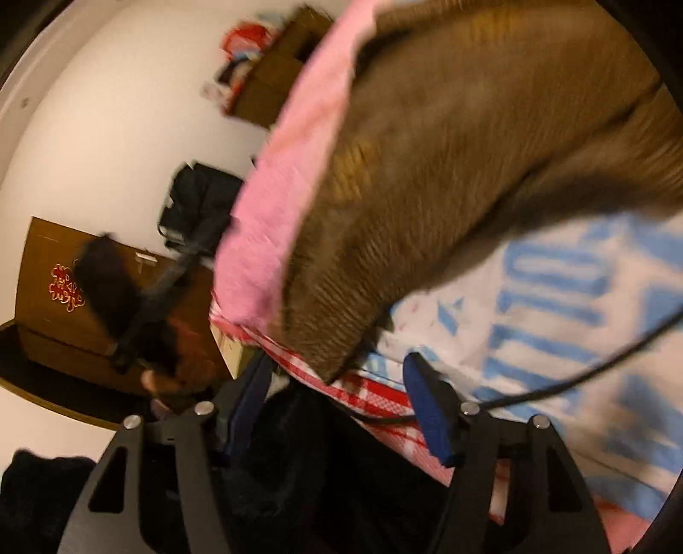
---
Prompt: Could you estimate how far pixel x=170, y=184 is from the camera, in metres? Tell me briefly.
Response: Maybe 1.43 meters.

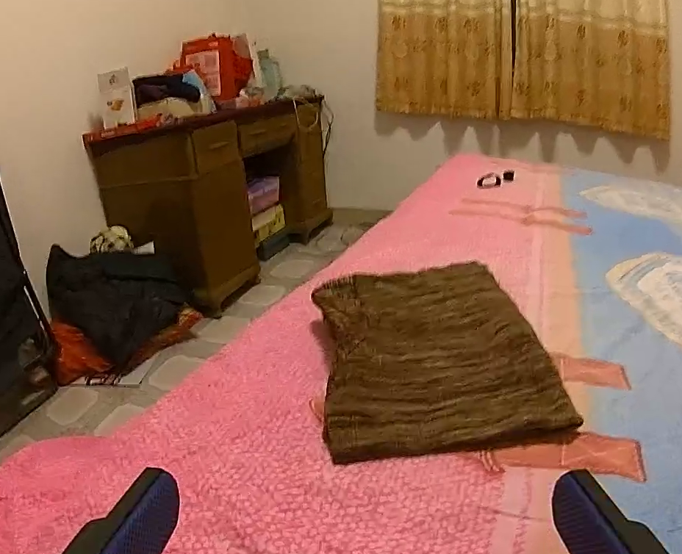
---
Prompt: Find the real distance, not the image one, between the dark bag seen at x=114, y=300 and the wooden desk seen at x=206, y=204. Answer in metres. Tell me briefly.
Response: Approximately 0.48 meters.

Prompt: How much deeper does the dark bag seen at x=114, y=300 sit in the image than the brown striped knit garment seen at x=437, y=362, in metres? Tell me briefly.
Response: Roughly 1.09 meters farther from the camera.

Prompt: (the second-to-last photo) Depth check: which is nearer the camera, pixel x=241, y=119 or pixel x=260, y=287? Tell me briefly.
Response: Pixel x=260, y=287, I think.

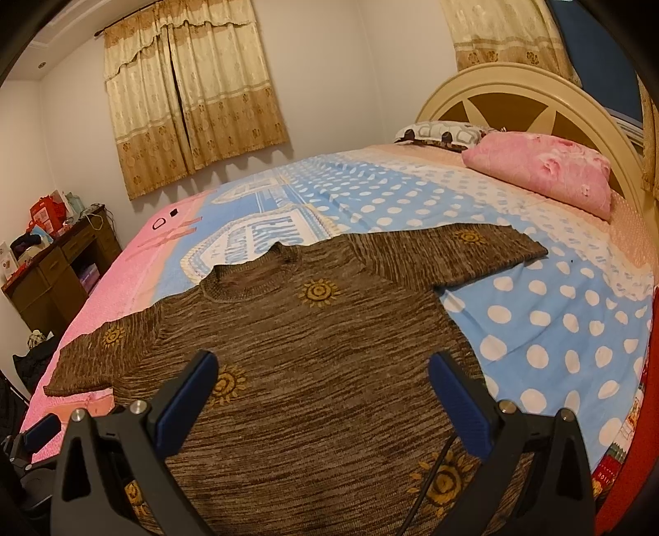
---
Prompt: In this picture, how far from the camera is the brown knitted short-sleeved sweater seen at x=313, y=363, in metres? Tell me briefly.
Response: Roughly 0.23 meters.

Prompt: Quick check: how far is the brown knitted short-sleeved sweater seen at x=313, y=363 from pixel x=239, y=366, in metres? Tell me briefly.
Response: Around 0.08 meters.

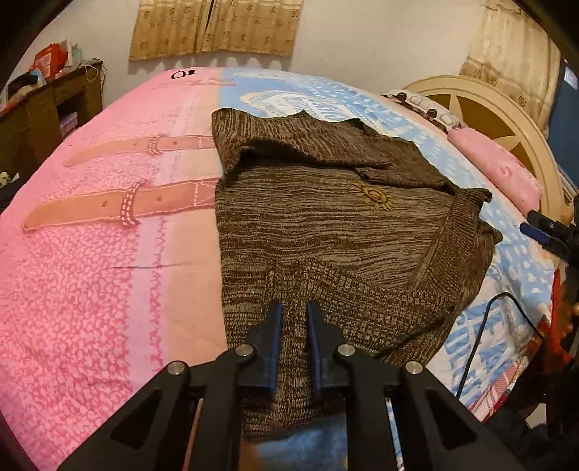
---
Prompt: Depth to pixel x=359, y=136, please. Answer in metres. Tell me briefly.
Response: The camera is 0.33 meters from pixel x=359, y=136.

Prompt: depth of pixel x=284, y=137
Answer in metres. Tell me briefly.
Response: That's 0.27 meters.

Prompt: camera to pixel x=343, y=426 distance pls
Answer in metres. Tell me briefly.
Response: Approximately 0.09 meters.

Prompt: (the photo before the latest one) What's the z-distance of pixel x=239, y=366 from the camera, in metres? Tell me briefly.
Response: 0.24 meters.

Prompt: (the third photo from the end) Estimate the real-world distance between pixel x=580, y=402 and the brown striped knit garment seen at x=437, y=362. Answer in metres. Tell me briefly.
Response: roughly 0.13 meters

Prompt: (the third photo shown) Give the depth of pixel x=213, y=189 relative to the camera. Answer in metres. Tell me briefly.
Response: Maybe 1.19 meters.

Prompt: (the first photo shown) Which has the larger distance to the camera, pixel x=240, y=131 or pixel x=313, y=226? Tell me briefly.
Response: The more distant is pixel x=240, y=131.

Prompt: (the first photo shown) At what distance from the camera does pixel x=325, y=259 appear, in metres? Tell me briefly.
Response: 0.15 meters from the camera.

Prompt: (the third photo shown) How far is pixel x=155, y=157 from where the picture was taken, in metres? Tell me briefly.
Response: About 1.57 meters.

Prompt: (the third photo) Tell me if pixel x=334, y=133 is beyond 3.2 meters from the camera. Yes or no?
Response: no

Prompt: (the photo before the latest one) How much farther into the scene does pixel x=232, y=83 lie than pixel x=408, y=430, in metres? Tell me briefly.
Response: Close to 1.31 meters.

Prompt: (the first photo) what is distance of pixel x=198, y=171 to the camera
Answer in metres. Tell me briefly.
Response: The depth is 1.37 meters.

